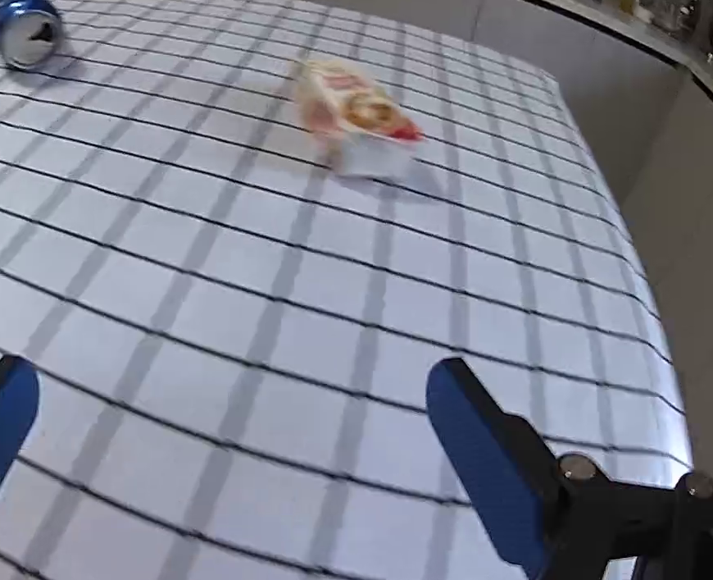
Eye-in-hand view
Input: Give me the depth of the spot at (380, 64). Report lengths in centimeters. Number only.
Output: 44.6
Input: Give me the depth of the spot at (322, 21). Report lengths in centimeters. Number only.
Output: 49.7
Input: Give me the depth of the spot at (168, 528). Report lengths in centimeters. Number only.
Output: 15.2
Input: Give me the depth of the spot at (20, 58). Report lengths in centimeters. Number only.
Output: 30.1
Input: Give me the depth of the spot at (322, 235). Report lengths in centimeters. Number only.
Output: 26.8
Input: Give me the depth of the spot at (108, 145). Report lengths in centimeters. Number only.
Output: 27.4
